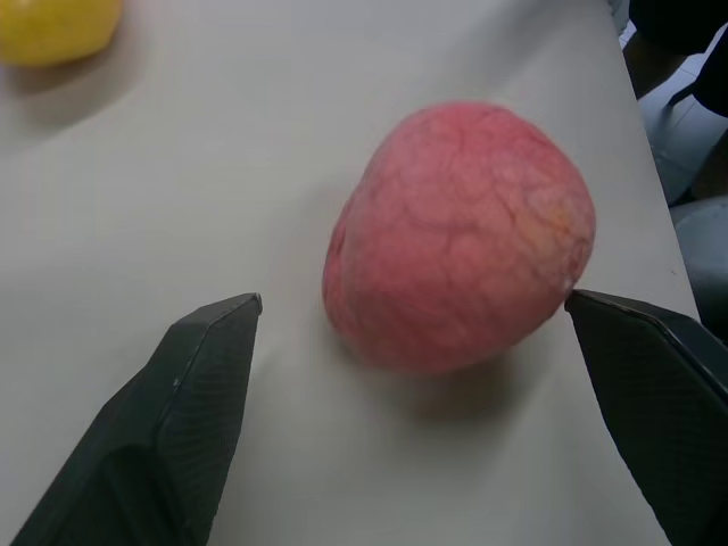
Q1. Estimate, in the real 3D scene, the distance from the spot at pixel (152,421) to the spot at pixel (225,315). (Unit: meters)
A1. 0.027m

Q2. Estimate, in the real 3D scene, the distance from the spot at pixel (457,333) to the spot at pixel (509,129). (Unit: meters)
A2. 0.040m

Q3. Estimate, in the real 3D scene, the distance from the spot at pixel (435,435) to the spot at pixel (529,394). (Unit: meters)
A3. 0.027m

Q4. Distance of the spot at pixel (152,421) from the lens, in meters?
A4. 0.058m

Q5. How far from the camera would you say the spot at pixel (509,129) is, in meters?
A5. 0.085m

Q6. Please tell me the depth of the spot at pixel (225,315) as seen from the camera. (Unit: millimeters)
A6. 82mm

